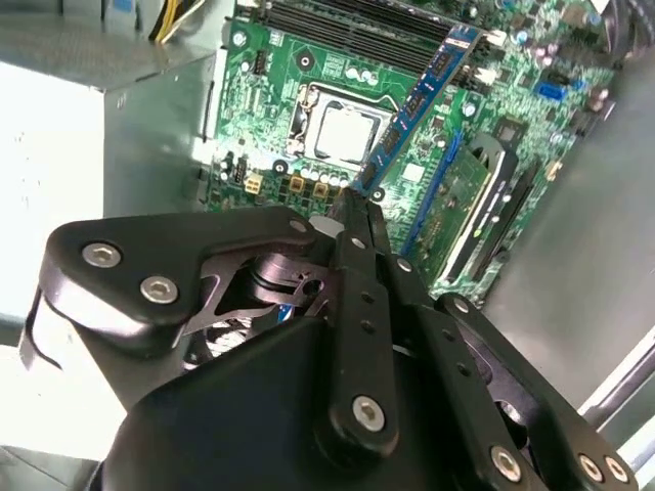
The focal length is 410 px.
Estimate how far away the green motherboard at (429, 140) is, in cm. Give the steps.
True size ≈ 24.3 cm
Opposite edges: (219, 115), (562, 156)
Size in the image = √((562 - 219)² + (156 - 115)²) = 345 px
Depth = focal length · true size / size in the image = 410 · 24.3 / 345 = 28.9 cm
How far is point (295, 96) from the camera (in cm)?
27.2
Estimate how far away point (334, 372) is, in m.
0.070
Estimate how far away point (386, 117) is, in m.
0.272
